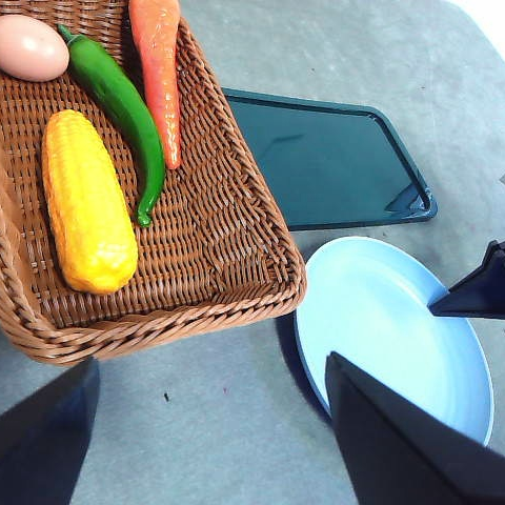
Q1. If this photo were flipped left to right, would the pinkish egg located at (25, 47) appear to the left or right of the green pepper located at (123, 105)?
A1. right

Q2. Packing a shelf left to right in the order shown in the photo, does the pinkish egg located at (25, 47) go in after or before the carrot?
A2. before

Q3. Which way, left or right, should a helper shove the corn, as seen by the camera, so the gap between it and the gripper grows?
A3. left

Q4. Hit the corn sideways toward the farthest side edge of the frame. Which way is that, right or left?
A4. right

